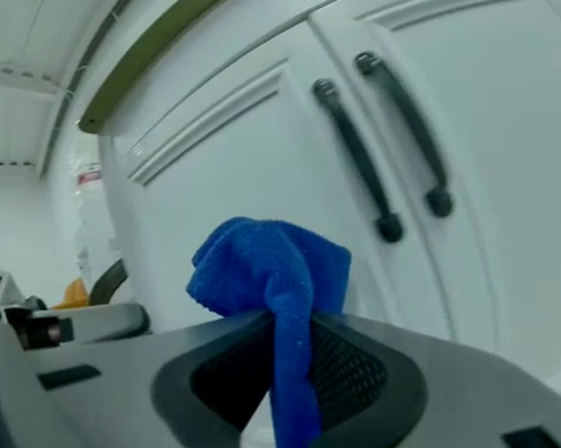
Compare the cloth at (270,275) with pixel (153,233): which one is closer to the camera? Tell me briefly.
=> The cloth at (270,275) sits closer.
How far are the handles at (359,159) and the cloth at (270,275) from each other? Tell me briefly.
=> approx 97 millimeters
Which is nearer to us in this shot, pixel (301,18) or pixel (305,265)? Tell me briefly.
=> Pixel (305,265) is closer to the camera.
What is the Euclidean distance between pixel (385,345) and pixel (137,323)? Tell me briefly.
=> About 192 millimeters, straight-line.
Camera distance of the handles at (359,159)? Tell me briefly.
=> Around 133 millimeters.
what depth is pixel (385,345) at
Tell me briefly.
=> Approximately 61 millimeters.
